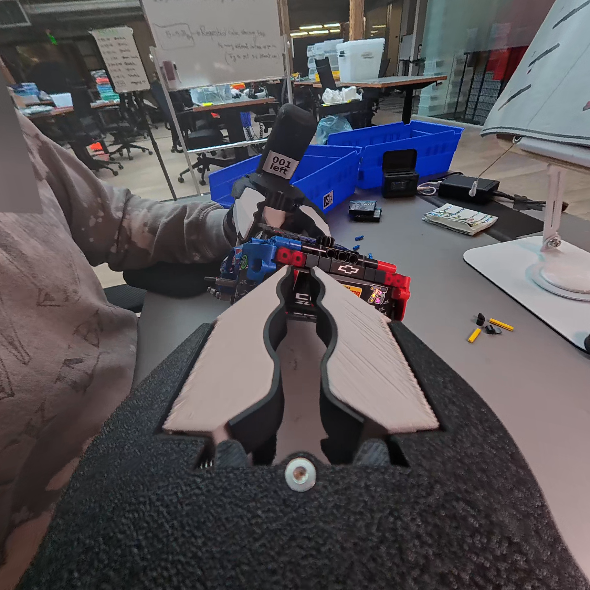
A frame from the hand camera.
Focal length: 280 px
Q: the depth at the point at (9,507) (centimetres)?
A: 20.0 centimetres.
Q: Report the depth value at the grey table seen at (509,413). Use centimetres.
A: 23.6 centimetres.
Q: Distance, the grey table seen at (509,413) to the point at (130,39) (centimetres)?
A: 271.8 centimetres.
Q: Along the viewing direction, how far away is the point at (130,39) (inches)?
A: 73.5 inches.
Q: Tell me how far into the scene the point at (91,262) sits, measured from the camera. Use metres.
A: 0.441 metres.
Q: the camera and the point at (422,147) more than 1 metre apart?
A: No.
